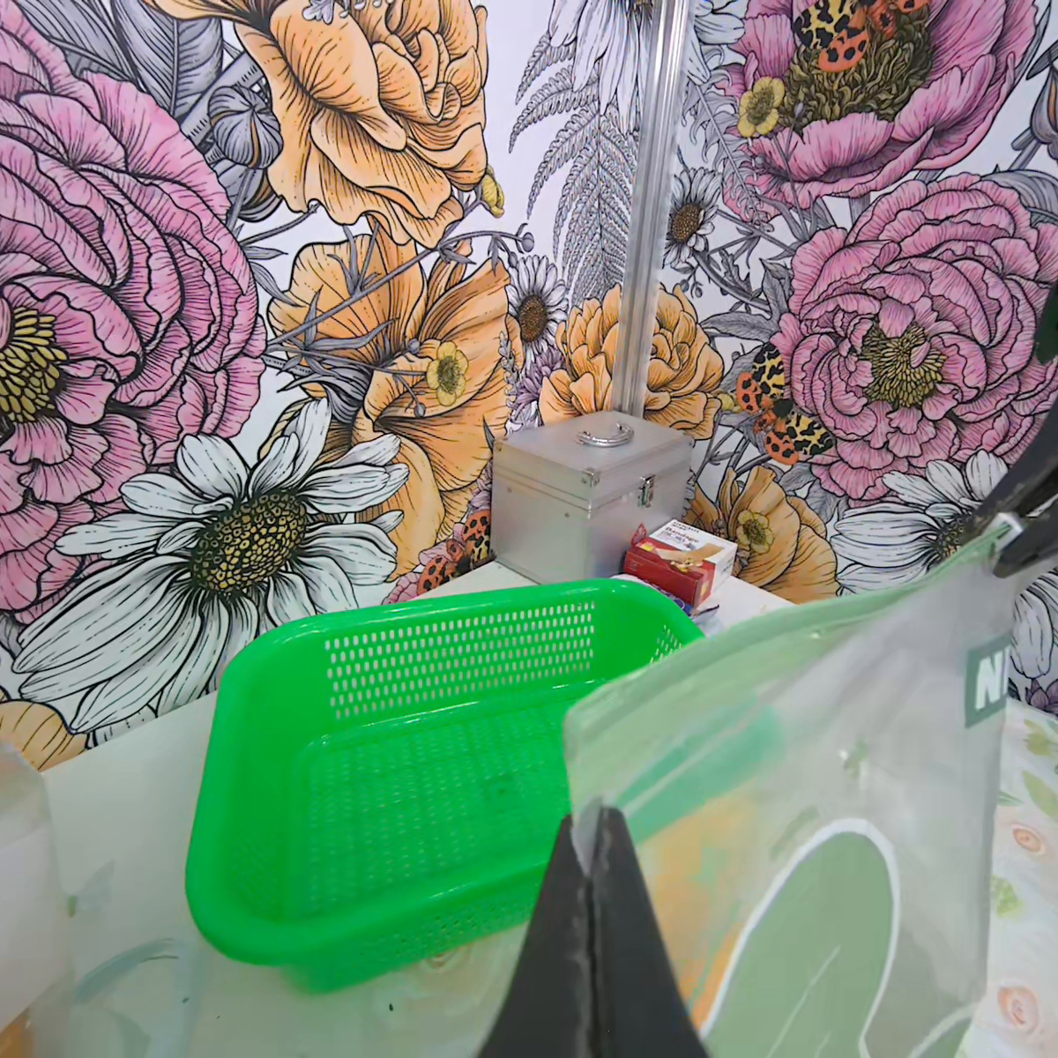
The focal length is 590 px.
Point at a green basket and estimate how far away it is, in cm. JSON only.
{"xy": [383, 795], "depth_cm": 46.2}
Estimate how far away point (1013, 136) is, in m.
0.602
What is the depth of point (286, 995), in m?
0.345
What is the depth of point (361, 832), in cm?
43.5
